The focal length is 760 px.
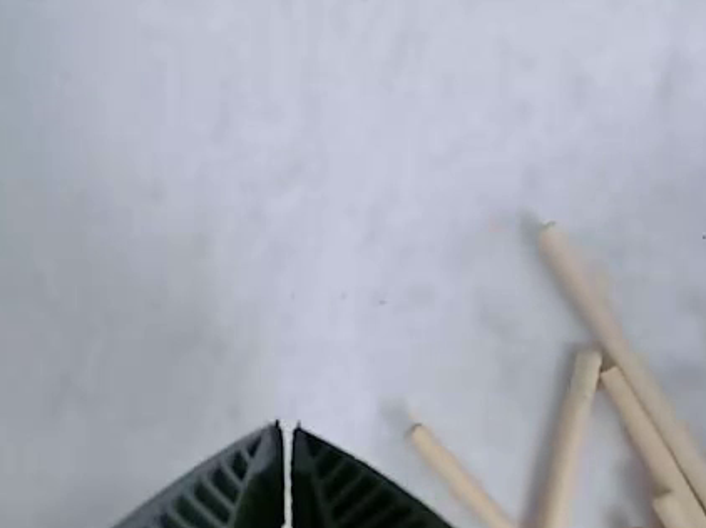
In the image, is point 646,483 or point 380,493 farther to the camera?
point 646,483

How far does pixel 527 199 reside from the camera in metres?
0.162

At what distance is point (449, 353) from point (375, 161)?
1.70 inches

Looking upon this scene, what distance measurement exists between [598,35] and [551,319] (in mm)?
61

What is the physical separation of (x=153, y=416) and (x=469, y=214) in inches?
3.05

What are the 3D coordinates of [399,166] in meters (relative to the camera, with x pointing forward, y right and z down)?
(0.162, 0.010, -0.021)

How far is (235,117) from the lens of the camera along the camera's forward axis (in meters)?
0.163

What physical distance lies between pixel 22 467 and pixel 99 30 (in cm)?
9.3

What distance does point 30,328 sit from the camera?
15.4cm

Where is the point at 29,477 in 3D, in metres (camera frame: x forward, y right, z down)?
(0.149, -0.066, 0.043)

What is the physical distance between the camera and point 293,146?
0.534ft

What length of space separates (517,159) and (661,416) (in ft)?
0.195

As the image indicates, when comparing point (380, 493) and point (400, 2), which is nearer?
point (380, 493)

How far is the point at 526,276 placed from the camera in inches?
6.24

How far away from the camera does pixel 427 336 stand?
15.6cm

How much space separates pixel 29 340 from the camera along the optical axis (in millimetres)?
154

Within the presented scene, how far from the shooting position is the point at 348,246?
160 millimetres

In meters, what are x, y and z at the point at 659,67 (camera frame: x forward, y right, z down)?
(0.166, 0.064, -0.041)

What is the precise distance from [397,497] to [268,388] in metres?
0.052

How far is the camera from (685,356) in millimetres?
157
